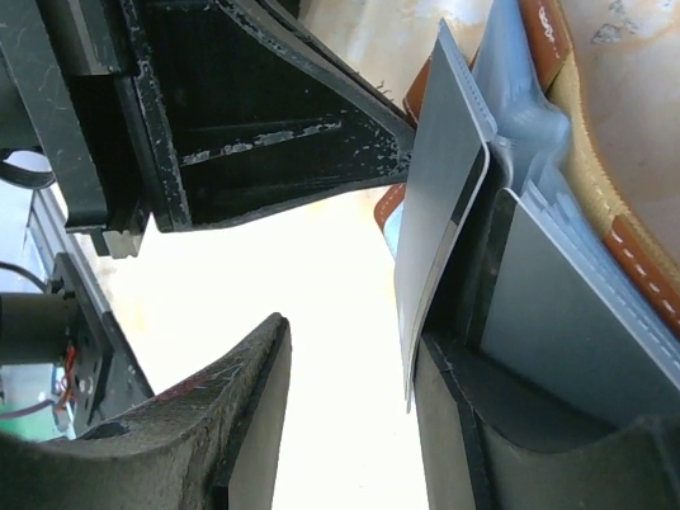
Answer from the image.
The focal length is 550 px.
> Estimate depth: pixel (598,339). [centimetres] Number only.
7.8
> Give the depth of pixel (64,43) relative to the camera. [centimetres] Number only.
11.7
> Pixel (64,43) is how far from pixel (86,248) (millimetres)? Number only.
447
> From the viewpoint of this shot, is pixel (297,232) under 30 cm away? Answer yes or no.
yes
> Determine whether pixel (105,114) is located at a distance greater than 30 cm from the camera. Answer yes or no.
no
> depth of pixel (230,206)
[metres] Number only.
0.161
